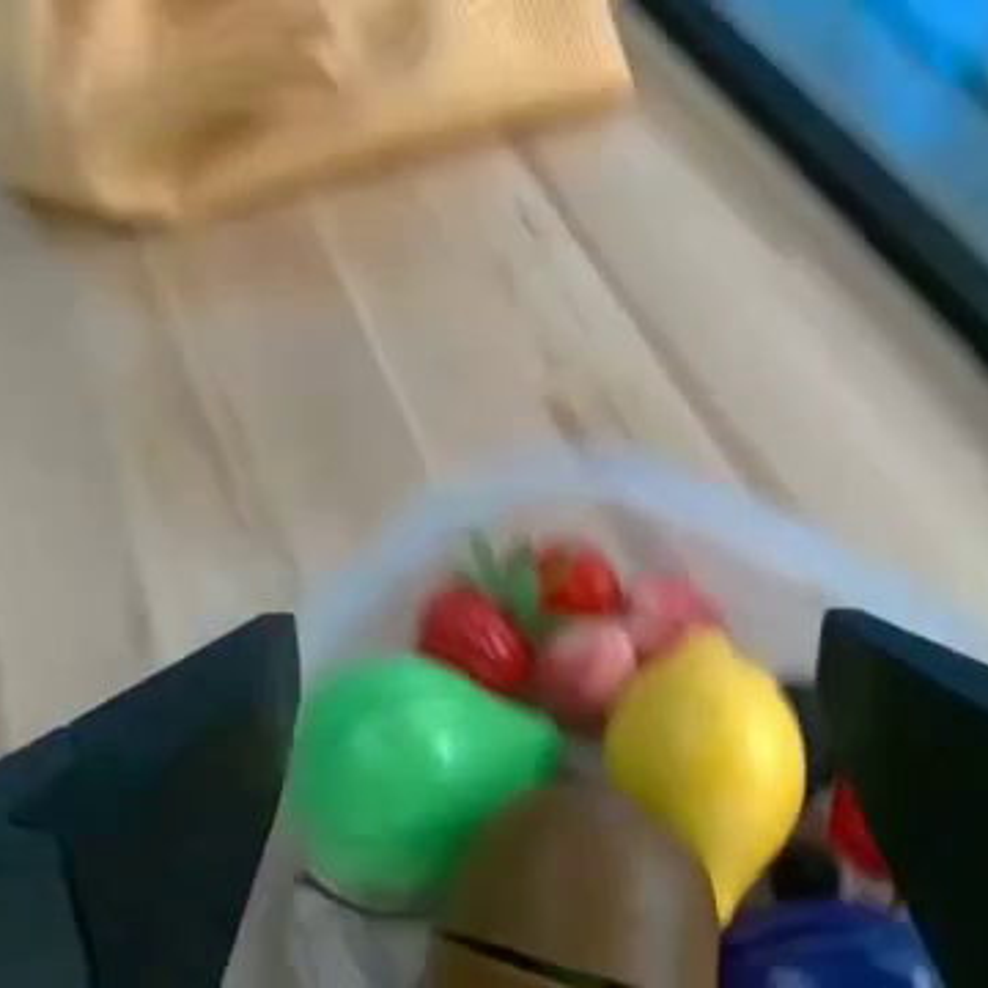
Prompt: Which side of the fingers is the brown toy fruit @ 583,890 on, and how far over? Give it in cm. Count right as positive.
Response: 0.5

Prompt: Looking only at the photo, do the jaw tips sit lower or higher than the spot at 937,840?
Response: higher

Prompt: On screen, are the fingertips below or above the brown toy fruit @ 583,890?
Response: above

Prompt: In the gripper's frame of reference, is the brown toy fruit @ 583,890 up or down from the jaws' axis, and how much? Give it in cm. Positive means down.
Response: 5.6

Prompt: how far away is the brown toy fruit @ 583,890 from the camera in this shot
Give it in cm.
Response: 14.7

